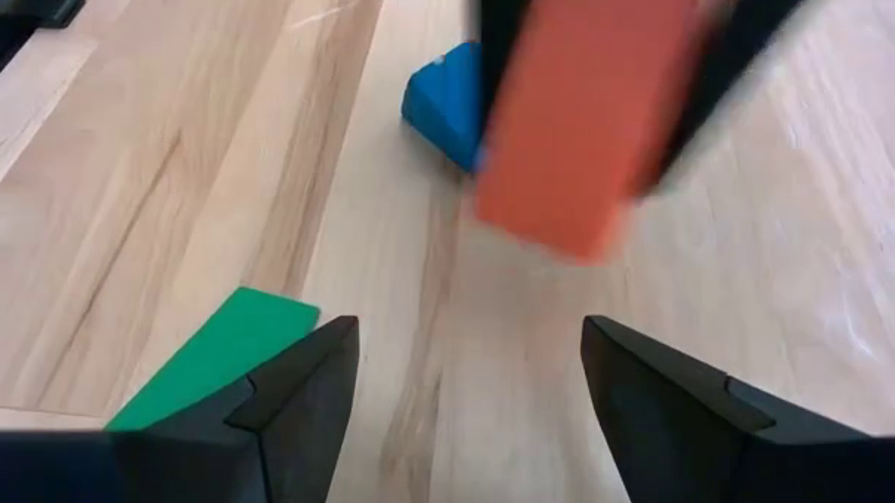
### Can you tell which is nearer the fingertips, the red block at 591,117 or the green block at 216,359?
the red block

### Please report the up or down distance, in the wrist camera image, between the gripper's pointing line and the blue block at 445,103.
up by 4.5 cm

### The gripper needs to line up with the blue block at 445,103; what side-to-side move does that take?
left by 0.4 cm

